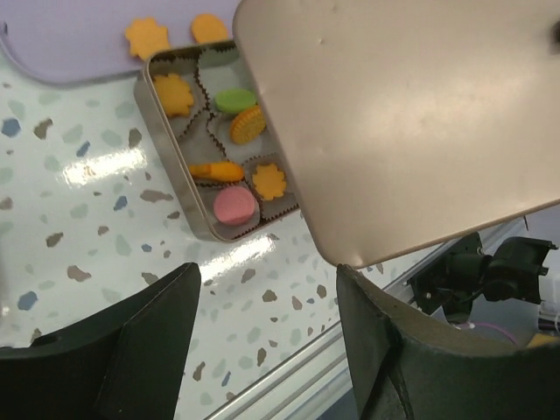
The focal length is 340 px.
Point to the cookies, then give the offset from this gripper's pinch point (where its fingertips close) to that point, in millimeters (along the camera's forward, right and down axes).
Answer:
(234, 205), offset (211, -45, -32)

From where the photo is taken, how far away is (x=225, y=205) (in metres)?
0.356

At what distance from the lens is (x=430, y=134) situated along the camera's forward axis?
7.62 inches

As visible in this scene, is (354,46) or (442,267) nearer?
(354,46)

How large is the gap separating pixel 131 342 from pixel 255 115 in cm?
30.2

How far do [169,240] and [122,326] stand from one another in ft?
0.910

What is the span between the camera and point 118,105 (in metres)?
0.325

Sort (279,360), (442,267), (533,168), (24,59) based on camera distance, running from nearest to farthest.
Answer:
1. (533,168)
2. (24,59)
3. (279,360)
4. (442,267)

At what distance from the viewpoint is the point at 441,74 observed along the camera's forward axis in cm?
18.8

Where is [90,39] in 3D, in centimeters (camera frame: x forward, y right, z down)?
(31.1, -18.0, -16.0)

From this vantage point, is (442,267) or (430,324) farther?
(442,267)

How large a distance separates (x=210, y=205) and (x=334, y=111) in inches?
7.70

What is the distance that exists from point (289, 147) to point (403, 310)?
0.141 metres

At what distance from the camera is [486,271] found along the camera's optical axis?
1.628 feet

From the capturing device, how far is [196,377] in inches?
13.87

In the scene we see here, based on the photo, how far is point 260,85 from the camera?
212 millimetres

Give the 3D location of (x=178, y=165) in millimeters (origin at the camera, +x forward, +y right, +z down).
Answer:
(311, -98, -43)

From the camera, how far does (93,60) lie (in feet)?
1.022
